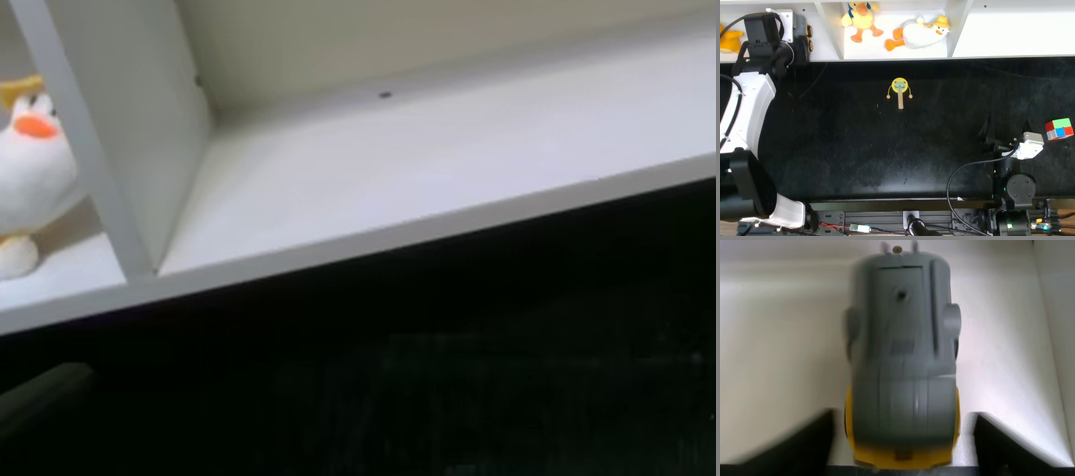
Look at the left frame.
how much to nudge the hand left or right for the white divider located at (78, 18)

left: 15.0 centimetres

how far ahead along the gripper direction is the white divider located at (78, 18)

20.0 centimetres

